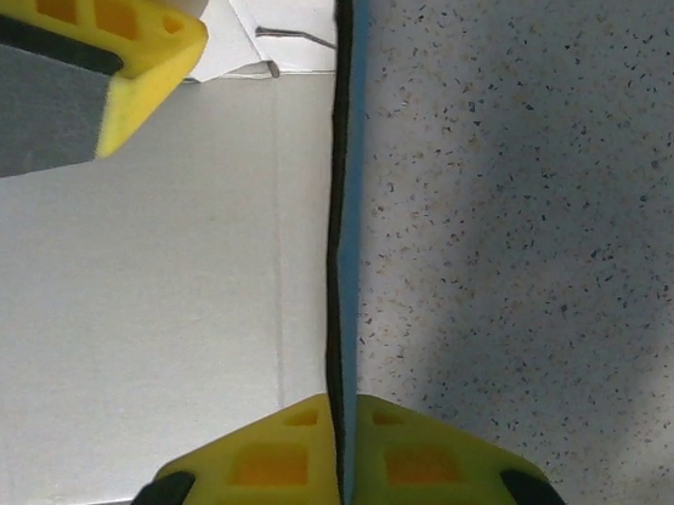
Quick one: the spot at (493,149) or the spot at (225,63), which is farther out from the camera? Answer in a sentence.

Comparing the spot at (493,149) and the spot at (225,63), the more distant object is the spot at (493,149).

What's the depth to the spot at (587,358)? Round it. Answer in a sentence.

The scene depth at the spot at (587,358) is 0.25 metres.

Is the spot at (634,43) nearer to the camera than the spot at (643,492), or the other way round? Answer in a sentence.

The nearer to the camera, of the spot at (643,492) and the spot at (634,43), is the spot at (634,43).

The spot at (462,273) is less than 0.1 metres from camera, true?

No

